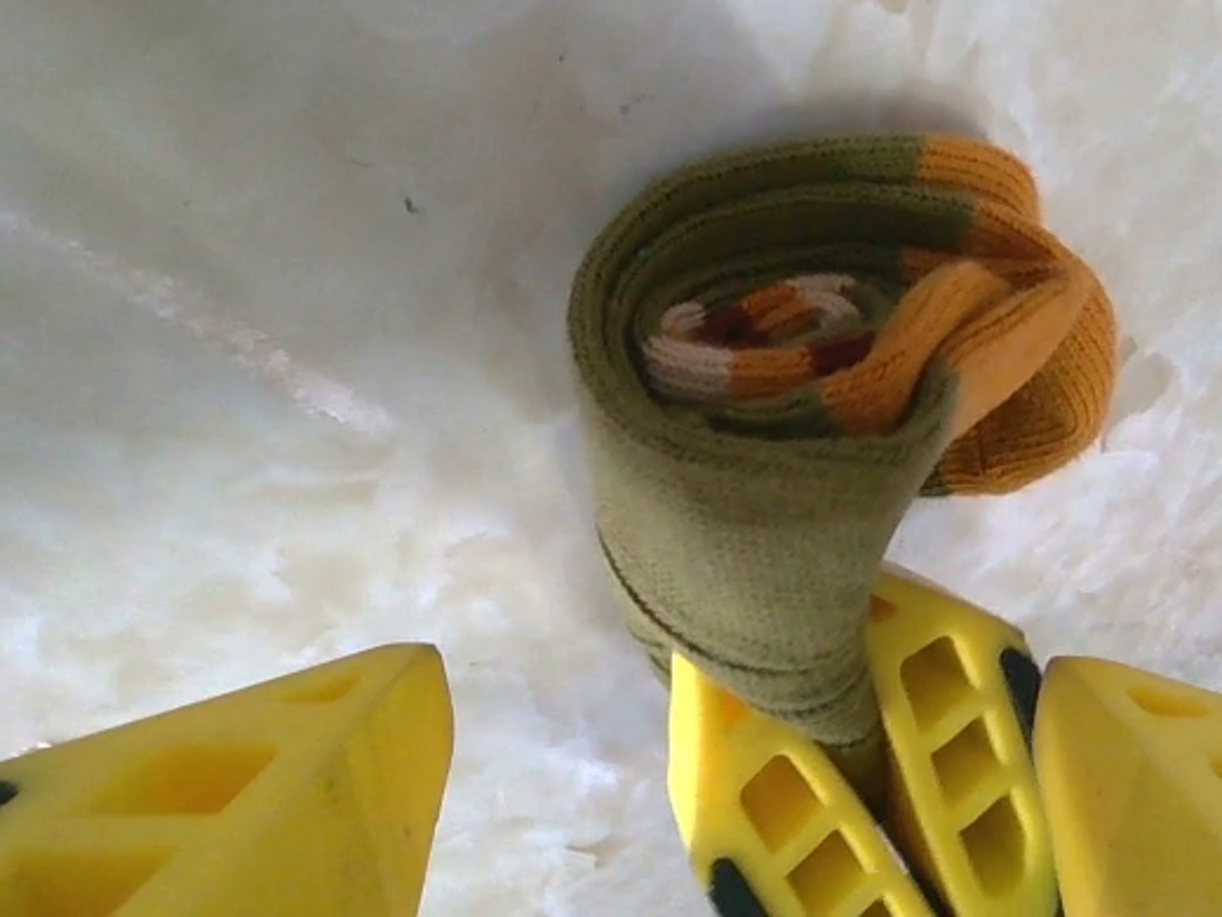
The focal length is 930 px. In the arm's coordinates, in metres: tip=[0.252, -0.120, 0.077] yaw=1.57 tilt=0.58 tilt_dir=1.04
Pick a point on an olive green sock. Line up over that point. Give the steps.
Olive green sock: at (800, 377)
Going straight down, the gripper lands at: (610, 476)
Offset right in the picture ≈ 0.024 m
Offset up in the picture ≈ 0.010 m
Picture right, in the arm's axes = (cos(yaw), sin(yaw)) = (cos(1.57), sin(1.57)) = (0.001, 1.000)
Picture up, in the arm's axes = (-sin(yaw), cos(yaw)) = (-1.000, 0.001)
Move = offset right × picture right + offset up × picture up = 0.024 × (0.001, 1.000) + 0.010 × (-1.000, 0.001) = (-0.010, 0.024) m
Target = tip + move = (0.252, -0.120) + (-0.010, 0.024) = (0.242, -0.096) m
Distance to move = √((-0.010)² + 0.024²) = 0.026 m
Lined up before the move (within 0.02 m)? 0.026 ≥ 0.02, so no
